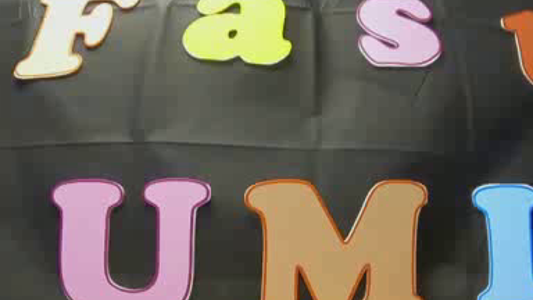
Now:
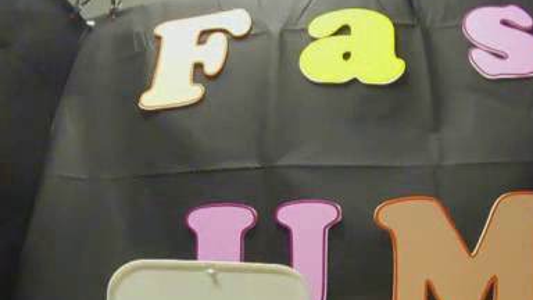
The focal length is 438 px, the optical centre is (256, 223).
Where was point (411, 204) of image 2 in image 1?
[284, 187]
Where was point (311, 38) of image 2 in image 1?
[199, 14]
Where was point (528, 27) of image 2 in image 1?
[424, 19]
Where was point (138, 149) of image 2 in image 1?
[9, 119]
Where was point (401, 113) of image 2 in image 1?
[282, 94]
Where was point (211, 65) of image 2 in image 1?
[93, 36]
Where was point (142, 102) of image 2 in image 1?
[17, 70]
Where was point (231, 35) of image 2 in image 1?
[118, 7]
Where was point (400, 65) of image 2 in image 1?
[286, 47]
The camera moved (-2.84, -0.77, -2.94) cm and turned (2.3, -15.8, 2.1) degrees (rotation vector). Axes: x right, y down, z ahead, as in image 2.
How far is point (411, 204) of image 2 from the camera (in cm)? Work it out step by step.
Same point in image 1: (284, 187)
Lens distortion: too large to triangulate
Depth by eye ≈ 77.7 cm
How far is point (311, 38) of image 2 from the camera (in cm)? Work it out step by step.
Same point in image 1: (199, 14)
Lens distortion: too large to triangulate
Depth by eye ≈ 96.1 cm
